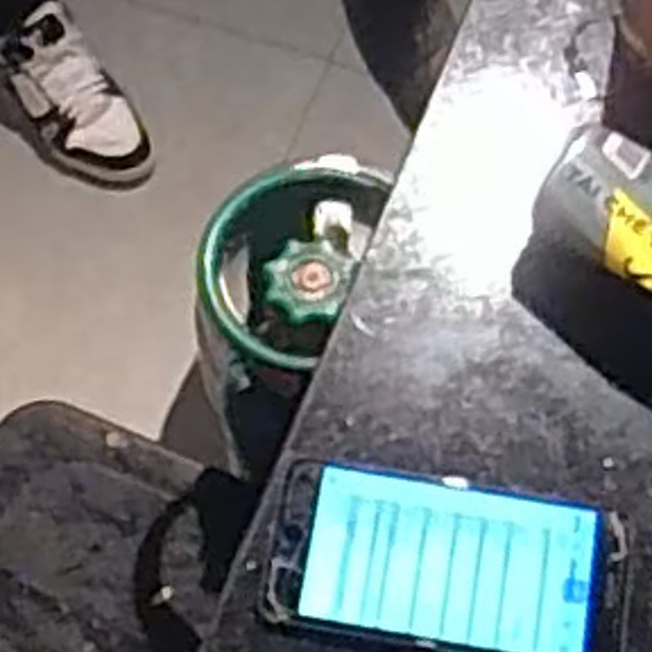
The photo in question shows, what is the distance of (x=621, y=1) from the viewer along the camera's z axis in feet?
2.204

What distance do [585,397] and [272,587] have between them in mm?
167

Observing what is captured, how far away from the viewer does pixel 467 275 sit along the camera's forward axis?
2.015ft

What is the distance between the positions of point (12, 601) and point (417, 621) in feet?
1.466

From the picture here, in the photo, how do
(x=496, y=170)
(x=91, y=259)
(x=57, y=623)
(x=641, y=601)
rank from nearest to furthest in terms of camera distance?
(x=641, y=601) < (x=496, y=170) < (x=57, y=623) < (x=91, y=259)

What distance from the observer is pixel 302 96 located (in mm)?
1565

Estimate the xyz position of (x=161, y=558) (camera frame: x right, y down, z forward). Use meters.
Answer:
(-0.116, 0.165, 0.902)

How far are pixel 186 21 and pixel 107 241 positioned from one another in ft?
1.002

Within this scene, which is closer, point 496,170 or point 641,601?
point 641,601

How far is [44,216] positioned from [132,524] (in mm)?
658

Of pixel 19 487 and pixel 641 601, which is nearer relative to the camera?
pixel 641 601

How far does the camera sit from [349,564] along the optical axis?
546 mm

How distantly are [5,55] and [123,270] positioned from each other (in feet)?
0.876

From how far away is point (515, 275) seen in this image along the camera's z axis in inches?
24.19

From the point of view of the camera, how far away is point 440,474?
0.572 metres

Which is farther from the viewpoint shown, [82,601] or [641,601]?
[82,601]

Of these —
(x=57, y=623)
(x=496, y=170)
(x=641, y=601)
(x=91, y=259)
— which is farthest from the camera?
(x=91, y=259)

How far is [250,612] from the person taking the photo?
1.772 feet

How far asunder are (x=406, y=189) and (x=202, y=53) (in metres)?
1.003

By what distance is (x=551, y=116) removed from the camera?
0.650 m

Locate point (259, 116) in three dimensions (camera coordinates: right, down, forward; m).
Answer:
(-0.080, -0.246, 1.552)

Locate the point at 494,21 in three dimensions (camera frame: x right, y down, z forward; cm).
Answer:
(8.5, -15.3, 67.2)

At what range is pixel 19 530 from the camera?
912 mm
